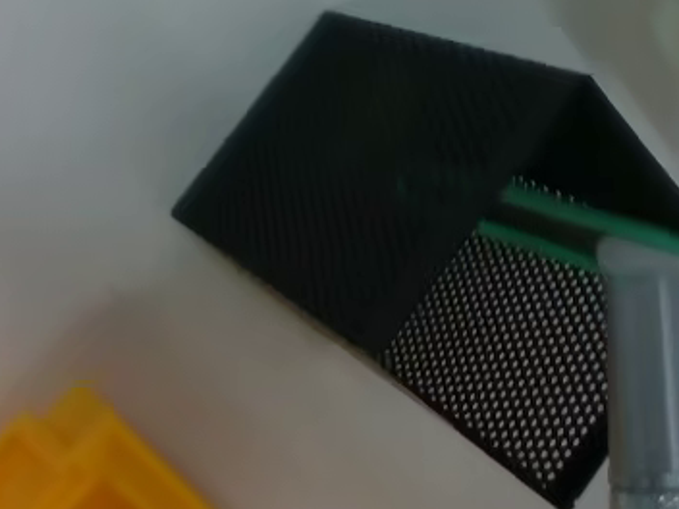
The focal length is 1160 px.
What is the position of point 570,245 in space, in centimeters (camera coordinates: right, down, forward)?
(5.7, -0.2, 28.5)

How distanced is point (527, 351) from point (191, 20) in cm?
12.0

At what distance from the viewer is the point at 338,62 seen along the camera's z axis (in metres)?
0.294

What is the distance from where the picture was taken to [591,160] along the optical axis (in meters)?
0.262

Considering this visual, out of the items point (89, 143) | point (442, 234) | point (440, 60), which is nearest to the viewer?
point (442, 234)

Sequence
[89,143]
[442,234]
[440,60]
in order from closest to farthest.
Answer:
[442,234], [440,60], [89,143]

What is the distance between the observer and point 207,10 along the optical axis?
30.0 cm

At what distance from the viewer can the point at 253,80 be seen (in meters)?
0.311

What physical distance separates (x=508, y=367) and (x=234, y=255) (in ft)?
0.242

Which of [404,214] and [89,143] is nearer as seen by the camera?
[404,214]

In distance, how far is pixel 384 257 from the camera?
0.236 meters

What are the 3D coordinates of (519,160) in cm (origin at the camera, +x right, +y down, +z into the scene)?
(3.5, -1.8, 22.4)

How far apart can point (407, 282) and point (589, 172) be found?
67 mm

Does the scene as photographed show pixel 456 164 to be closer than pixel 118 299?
Yes

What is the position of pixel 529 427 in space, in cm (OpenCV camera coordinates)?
(4.5, 4.1, 27.6)

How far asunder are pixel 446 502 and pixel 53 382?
144 millimetres

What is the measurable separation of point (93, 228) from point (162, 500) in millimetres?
84

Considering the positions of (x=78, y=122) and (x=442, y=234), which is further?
(x=78, y=122)

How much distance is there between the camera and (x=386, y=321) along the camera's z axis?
225mm

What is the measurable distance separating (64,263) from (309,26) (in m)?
0.090

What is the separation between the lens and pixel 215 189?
30.1cm

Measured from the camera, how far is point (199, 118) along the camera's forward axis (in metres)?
0.307

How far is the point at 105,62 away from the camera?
0.291 m
